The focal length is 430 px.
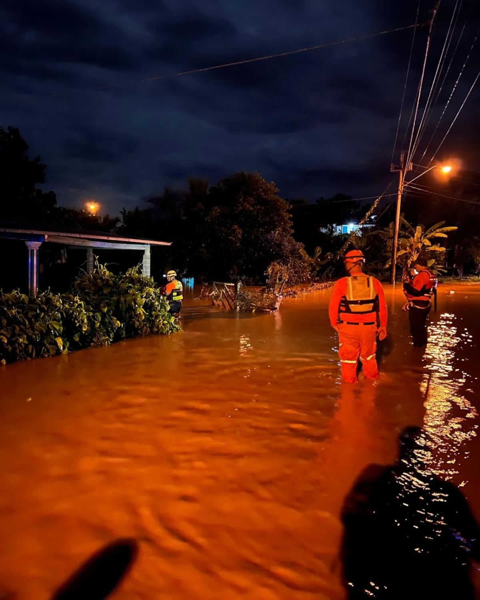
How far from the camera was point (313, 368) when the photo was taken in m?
7.65

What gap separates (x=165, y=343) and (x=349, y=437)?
5772 mm

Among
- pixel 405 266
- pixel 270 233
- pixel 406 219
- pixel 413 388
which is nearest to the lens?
pixel 413 388

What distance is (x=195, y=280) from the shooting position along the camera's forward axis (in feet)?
86.7

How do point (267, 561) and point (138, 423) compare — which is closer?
point (267, 561)

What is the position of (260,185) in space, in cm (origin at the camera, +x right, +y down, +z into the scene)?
(108, -610, 2319)

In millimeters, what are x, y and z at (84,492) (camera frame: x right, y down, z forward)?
(-1316, 1631, 3678)

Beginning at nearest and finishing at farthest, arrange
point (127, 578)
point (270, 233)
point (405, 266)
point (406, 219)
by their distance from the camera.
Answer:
point (127, 578) < point (270, 233) < point (405, 266) < point (406, 219)

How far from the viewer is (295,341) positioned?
395 inches

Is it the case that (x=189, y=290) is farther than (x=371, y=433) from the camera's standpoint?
Yes

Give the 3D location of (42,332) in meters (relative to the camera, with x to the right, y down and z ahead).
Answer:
(-3.75, 0.61, 8.23)

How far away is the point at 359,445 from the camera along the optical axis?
4551mm

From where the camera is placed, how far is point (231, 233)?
22.2m

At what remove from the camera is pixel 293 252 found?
23.2m

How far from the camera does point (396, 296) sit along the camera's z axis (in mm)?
21031

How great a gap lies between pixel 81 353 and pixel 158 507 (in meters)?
5.84

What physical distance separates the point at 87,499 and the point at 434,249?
2940 centimetres

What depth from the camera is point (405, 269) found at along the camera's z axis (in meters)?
29.3

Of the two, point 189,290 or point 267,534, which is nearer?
point 267,534

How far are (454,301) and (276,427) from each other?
1673cm

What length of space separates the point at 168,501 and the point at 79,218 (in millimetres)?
30912

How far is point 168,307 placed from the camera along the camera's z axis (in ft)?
35.5

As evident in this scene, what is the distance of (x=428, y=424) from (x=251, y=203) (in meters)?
19.0
